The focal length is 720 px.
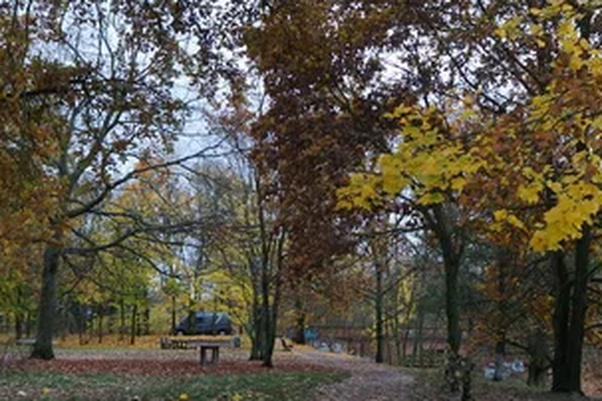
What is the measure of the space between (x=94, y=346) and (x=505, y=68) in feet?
81.2

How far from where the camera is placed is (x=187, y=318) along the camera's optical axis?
40.6 meters

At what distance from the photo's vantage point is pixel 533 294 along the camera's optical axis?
15.1 metres

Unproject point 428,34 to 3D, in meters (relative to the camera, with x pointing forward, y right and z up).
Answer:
(12.16, 2.12, 2.76)

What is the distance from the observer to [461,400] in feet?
38.4

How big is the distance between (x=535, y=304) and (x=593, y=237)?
3.53 metres

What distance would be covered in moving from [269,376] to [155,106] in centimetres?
633

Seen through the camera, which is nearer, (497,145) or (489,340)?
(497,145)

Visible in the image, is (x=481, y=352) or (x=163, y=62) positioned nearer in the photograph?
(x=163, y=62)

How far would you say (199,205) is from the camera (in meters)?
25.4

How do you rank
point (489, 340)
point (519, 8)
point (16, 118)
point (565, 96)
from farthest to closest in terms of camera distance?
point (489, 340) → point (519, 8) → point (16, 118) → point (565, 96)

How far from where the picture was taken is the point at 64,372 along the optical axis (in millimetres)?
15342

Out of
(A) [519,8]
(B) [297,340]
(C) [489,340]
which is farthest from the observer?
(B) [297,340]

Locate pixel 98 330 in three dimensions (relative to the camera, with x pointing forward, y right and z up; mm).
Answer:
(41292, -11607, -7472)

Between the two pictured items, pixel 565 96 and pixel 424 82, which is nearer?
pixel 565 96

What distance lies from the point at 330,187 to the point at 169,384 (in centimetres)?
439

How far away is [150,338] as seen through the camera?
3951 centimetres

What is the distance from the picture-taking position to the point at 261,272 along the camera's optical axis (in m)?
22.0

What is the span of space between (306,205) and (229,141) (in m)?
8.50

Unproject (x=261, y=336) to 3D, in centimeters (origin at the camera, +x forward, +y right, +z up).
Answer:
(2282, -126, -432)

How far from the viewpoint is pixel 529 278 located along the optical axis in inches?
615

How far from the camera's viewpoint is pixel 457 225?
13129mm

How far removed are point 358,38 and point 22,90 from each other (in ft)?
17.3
